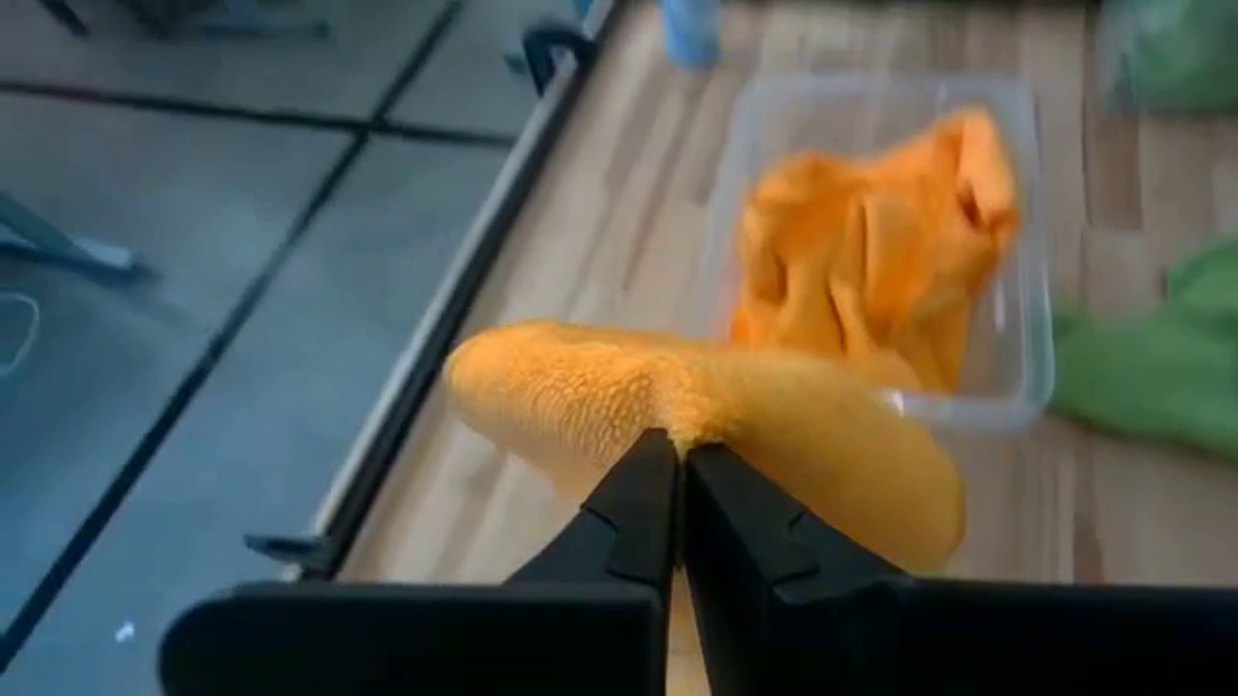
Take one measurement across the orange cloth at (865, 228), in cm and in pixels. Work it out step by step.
Actual size ~ 15.3 cm
Endpoints: (750, 196), (996, 266)
Apparent size = sqrt((996 - 750)**2 + (266 - 196)**2) = 256 px
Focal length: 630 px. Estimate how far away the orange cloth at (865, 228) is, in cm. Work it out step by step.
Distance from the camera = focal length * actual size / apparent size = 630 * 15.3 / 256 = 37.7 cm
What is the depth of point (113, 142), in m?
2.472
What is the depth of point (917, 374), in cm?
38.2
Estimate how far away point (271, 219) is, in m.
2.070
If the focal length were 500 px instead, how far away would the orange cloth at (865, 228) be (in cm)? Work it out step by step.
Distance from the camera = focal length * actual size / apparent size = 500 * 15.3 / 256 = 29.9 cm
